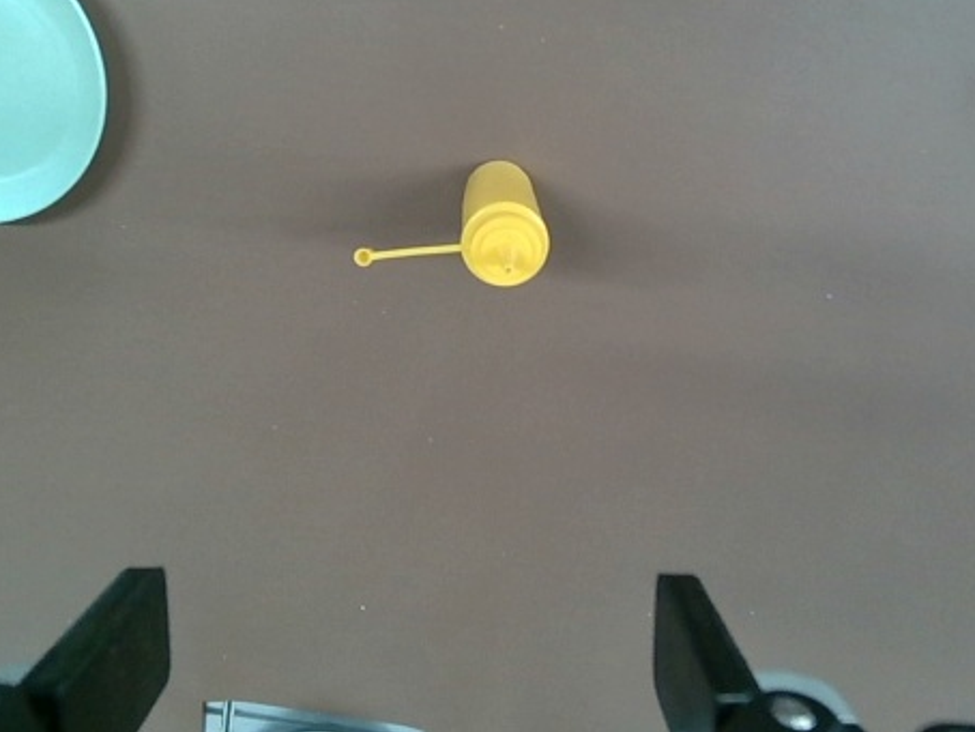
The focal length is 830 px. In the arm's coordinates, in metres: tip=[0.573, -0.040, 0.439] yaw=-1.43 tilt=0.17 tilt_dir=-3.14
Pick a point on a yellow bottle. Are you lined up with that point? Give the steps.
Yellow bottle: pixel (503, 243)
Where the gripper would land: (461, 241)
Offset right in the picture ≈ 0.022 m
Offset up in the picture ≈ 0.002 m
Picture right, in the arm's axes = (cos(yaw), sin(yaw)) = (cos(-1.43), sin(-1.43)) = (0.140, -0.990)
Picture up, in the arm's axes = (-sin(yaw), cos(yaw)) = (0.990, 0.140)
Move = offset right × picture right + offset up × picture up = 0.022 × (0.140, -0.990) + 0.002 × (0.990, 0.140) = (0.005, -0.021) m
New position = tip + move = (0.573, -0.040) + (0.005, -0.021) = (0.578, -0.061) m
Length of the move = √(0.005² + (-0.021)²) = 0.022 m
Lined up (within 0.02 m)? 0.022 ≥ 0.02, so no
